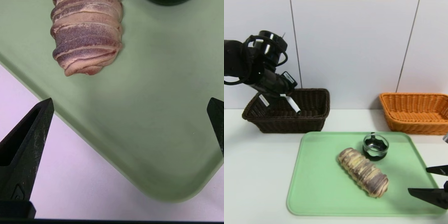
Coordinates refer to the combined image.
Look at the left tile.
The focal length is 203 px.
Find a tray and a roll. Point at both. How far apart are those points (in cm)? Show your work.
Tray: at (176, 93), depth ≈ 18.9 cm
Roll: at (87, 34), depth ≈ 17.3 cm
Gap in the image plane ≈ 9.5 cm
Depth gap = 18.9 − 17.3 = 1.6 cm
Straight-line distance = √(gap in the image plane² + depth gap²) = √(9.5² + 1.6²) = 9.6 cm
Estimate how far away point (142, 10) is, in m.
0.208
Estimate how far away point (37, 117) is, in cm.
9.8
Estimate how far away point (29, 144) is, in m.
0.083
